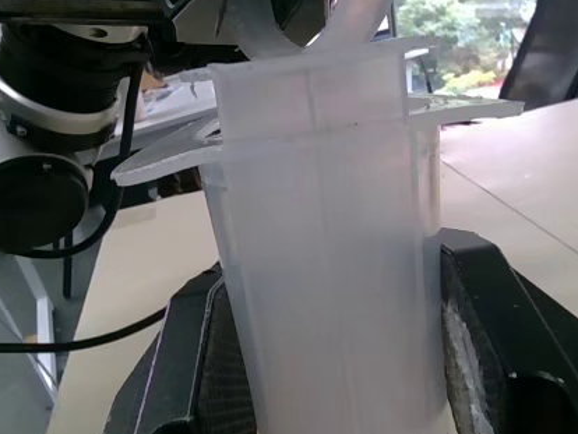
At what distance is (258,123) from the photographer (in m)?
0.074

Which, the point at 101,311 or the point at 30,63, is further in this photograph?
the point at 101,311

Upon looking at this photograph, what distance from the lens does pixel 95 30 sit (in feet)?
0.775

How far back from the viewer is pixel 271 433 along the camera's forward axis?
86 millimetres

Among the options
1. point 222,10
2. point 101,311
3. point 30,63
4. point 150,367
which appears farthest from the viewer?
point 101,311

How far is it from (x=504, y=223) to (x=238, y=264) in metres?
0.418

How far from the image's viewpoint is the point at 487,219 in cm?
46.7

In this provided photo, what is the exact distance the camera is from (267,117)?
7.3cm

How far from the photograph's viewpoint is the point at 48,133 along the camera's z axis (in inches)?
10.59

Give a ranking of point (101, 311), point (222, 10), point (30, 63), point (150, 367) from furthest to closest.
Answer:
point (101, 311)
point (30, 63)
point (222, 10)
point (150, 367)

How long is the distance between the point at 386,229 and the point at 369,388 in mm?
24

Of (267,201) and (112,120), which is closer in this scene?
(267,201)

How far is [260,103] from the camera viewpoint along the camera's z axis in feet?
0.240

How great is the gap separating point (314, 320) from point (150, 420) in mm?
27

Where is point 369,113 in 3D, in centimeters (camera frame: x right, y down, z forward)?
(1.0, -1.3, 7.3)

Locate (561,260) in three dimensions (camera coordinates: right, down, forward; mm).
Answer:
(195, 31, 396)

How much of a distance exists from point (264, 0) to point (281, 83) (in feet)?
0.133

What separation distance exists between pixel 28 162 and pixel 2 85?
37 mm

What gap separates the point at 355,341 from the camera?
3.12 inches

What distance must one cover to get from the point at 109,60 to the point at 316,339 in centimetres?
21.4

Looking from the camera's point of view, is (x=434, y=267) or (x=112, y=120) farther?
(x=112, y=120)

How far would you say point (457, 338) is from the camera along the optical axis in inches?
3.06

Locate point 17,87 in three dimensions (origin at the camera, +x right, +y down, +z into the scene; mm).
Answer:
(-125, -60, 256)
